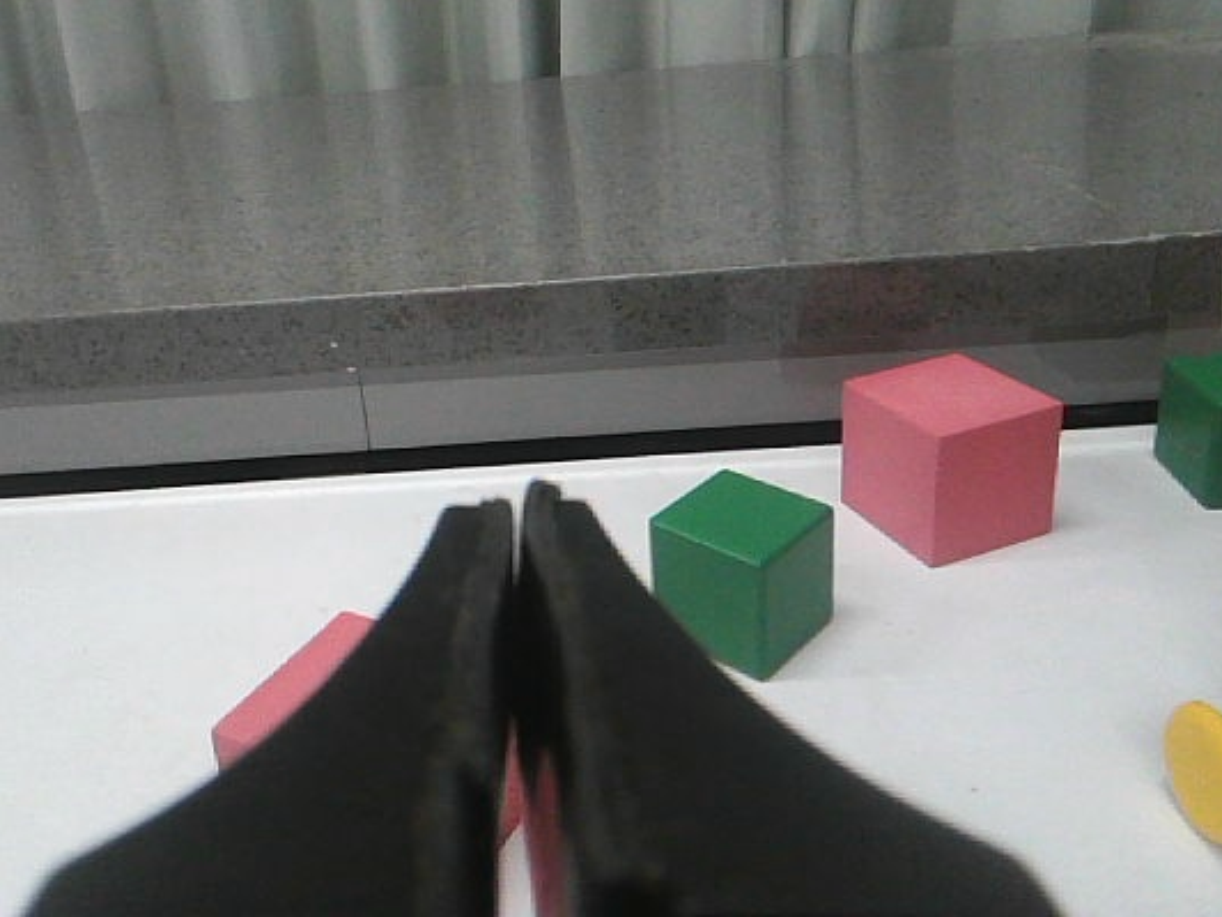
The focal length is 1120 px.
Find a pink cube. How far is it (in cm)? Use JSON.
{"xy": [949, 440], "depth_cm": 43.9}
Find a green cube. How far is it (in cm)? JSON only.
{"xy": [738, 548], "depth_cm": 39.6}
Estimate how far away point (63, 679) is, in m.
0.44
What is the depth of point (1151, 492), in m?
0.50
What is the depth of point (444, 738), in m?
0.07
